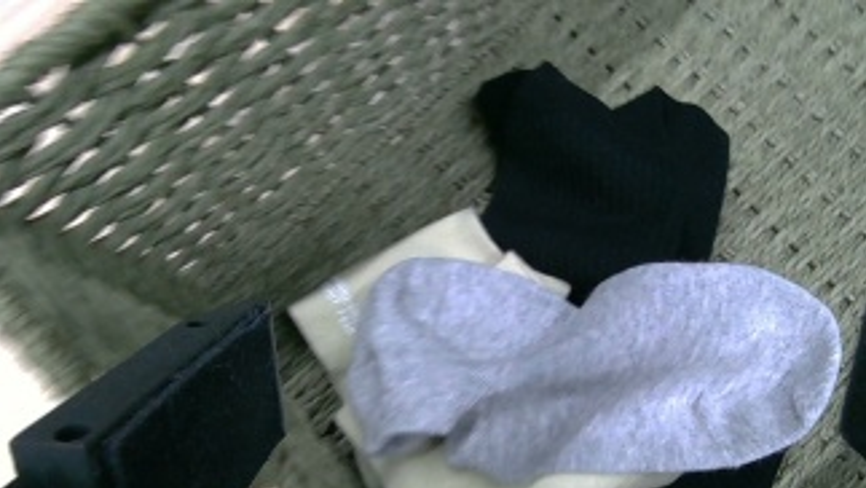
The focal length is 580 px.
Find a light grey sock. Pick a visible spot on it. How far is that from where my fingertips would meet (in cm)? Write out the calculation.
Where the fingertips would meet: pixel (574, 332), depth: about 11.2 cm
Light grey sock: pixel (671, 379), depth: about 17.9 cm
Ahead = object depth - fingertip depth = 17.9 - 11.2 = 6.7 cm
Right of the fingertips: about 3.6 cm
Down from the fingertips: about 1.6 cm
Distance = sqrt(ahead^2 + right^2 + down^2) = sqrt(6.7^2 + 3.6^2 + 1.6^2) = 7.8 cm
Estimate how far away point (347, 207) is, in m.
0.232
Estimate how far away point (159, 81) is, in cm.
14.0
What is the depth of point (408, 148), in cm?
23.5
